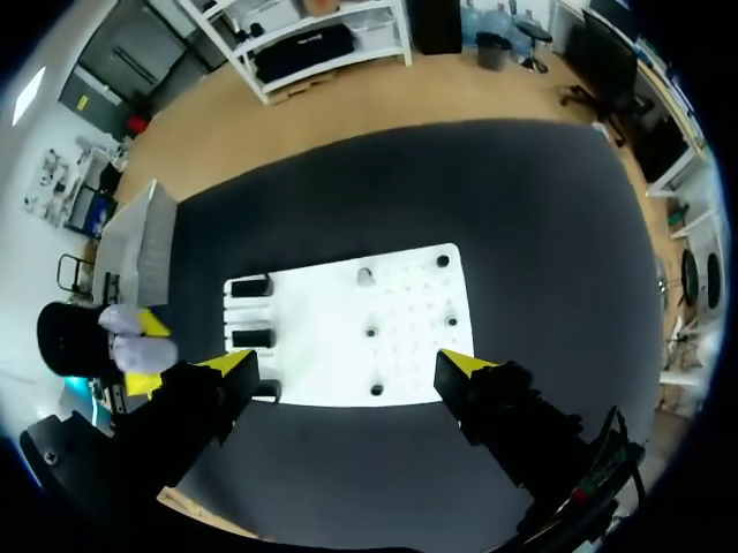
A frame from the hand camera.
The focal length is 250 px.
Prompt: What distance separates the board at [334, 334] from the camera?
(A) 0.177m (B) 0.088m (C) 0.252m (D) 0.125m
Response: (C)

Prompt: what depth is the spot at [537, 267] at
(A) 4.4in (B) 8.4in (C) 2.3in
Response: (B)

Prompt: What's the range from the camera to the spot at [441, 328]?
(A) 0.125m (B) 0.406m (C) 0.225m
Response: (C)

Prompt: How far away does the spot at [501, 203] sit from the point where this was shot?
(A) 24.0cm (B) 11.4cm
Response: (A)

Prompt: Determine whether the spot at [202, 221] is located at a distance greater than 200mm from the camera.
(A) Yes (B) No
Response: (A)

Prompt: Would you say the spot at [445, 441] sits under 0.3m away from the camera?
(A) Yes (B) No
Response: (A)

